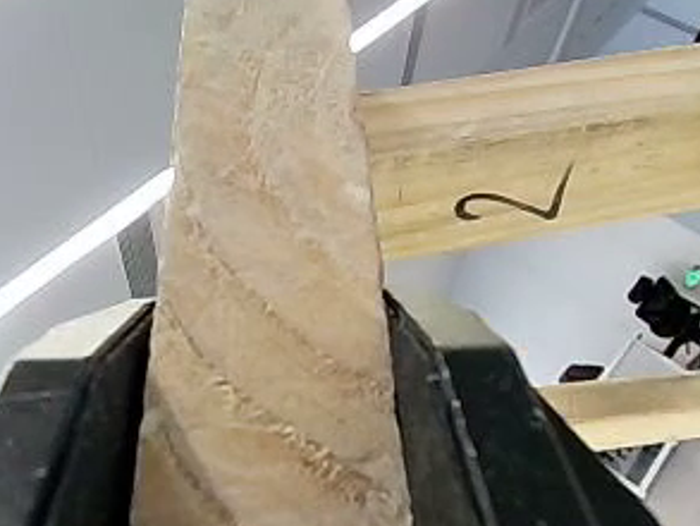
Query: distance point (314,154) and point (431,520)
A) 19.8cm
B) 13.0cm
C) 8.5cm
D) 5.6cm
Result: D
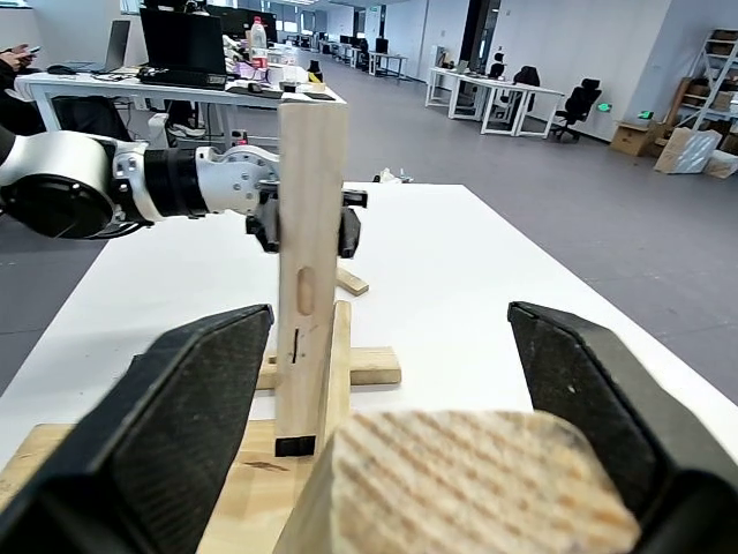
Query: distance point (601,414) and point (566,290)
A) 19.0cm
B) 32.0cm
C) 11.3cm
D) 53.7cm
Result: D
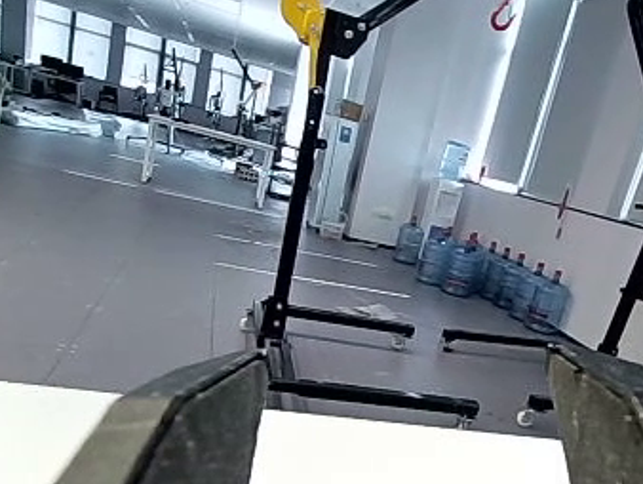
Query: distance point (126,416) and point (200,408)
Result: 0.9cm
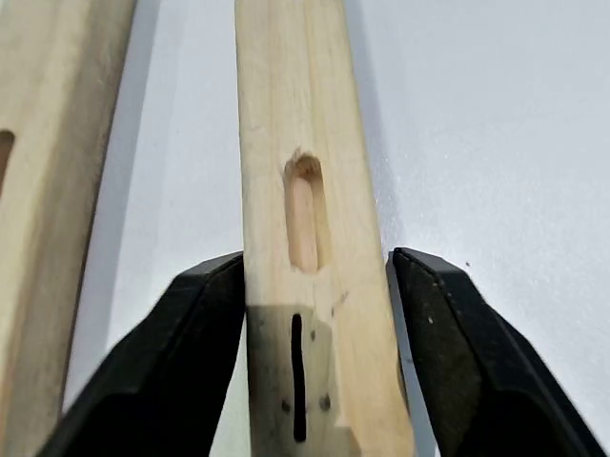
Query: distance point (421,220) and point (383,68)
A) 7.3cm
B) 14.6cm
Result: A
